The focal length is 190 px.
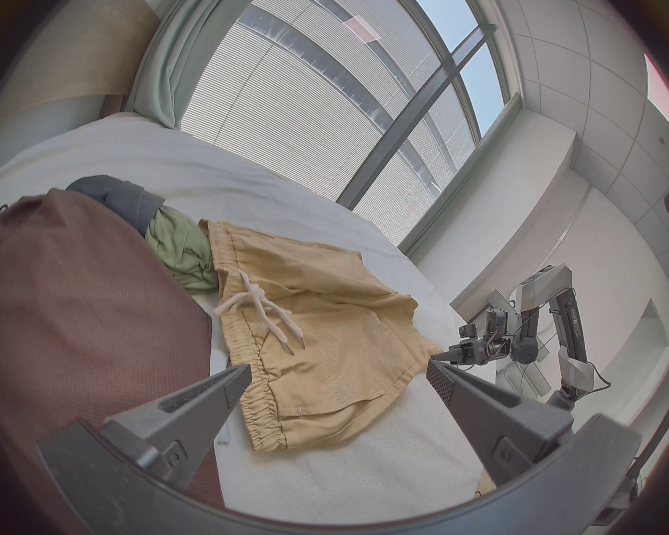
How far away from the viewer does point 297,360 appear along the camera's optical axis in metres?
0.197

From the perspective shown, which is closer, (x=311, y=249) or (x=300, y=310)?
(x=300, y=310)

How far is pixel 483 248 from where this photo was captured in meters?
1.659

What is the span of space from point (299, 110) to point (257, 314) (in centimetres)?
125.8

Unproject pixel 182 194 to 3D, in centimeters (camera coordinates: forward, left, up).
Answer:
(29.4, 29.8, 14.5)

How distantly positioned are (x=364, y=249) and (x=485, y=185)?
192.9 centimetres

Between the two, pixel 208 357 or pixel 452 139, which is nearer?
pixel 208 357

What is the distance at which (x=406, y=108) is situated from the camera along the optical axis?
1.166m

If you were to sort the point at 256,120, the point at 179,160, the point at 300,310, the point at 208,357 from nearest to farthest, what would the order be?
the point at 208,357, the point at 300,310, the point at 179,160, the point at 256,120

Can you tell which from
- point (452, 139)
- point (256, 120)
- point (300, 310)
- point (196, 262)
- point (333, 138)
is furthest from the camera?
point (452, 139)

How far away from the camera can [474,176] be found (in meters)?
1.701

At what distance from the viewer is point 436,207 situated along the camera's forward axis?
1.863m

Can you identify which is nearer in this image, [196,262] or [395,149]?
[196,262]

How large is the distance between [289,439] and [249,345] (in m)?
0.095

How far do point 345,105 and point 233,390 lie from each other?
1498mm

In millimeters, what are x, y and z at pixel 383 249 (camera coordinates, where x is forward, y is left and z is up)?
(1063, -281, 106)

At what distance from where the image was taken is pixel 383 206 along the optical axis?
5.554 ft

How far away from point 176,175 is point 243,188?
7.84 inches

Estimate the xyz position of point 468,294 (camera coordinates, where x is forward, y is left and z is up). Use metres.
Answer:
(2.056, -1.702, -0.341)

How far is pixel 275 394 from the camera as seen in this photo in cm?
14.7

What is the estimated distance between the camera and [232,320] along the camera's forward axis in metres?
0.173

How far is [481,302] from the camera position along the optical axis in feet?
6.712

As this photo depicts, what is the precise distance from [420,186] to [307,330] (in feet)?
6.430
